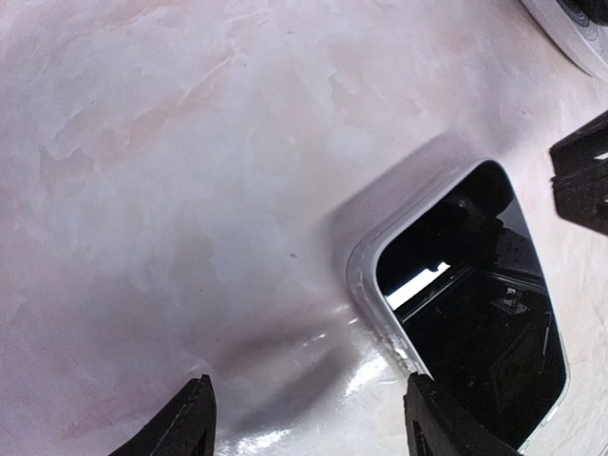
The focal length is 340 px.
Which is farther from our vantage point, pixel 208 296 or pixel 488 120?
pixel 488 120

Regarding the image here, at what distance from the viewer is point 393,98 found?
0.407 ft

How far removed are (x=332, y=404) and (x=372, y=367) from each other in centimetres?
2.1

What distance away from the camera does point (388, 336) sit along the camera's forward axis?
0.387 feet

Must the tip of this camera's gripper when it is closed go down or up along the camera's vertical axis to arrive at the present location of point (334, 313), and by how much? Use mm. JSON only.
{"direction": "up", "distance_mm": 21}

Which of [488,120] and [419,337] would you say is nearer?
[419,337]

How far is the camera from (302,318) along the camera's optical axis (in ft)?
0.36

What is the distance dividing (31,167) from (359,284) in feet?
0.41

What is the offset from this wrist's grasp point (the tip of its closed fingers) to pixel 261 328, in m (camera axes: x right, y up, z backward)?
(-0.016, 0.018, -0.013)

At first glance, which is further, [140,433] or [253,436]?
[253,436]

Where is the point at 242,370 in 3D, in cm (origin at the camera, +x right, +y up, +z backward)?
(-2.1, -4.7, -10.5)

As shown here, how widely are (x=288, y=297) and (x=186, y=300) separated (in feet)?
0.11

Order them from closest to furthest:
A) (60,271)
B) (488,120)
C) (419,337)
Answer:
(60,271)
(419,337)
(488,120)

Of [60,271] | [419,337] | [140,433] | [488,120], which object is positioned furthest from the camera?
[488,120]

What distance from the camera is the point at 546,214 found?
14.5 cm

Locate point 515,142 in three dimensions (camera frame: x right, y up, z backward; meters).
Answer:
(0.105, 0.043, -0.141)

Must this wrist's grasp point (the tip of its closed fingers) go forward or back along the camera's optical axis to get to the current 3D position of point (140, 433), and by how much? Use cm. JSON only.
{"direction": "back", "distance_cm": 3.4}

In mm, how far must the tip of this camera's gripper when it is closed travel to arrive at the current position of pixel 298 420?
24

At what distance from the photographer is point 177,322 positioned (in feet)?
0.33

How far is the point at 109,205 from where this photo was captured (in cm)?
9.7

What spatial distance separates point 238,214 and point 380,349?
71mm

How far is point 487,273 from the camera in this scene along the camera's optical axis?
0.388 feet

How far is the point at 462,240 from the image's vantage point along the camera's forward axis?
11.4cm

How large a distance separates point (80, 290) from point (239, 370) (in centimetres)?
6.0

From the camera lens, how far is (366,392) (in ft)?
0.38

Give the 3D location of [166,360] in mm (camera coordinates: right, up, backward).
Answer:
(-46, -44, -99)

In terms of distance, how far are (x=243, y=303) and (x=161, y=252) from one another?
0.03 m
